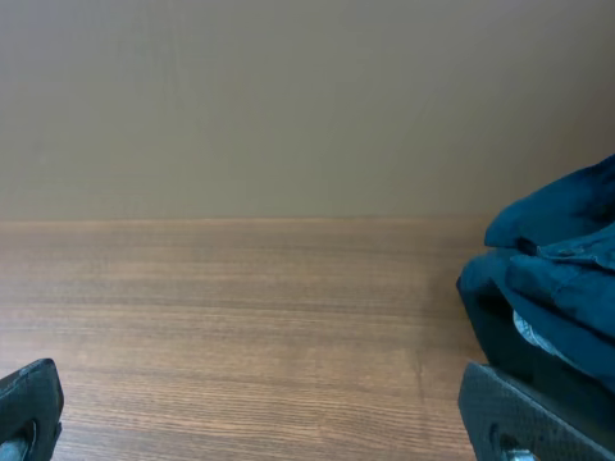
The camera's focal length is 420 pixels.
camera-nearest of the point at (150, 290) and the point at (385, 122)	the point at (150, 290)
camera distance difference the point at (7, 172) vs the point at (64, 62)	8 centimeters
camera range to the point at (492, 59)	52 centimeters
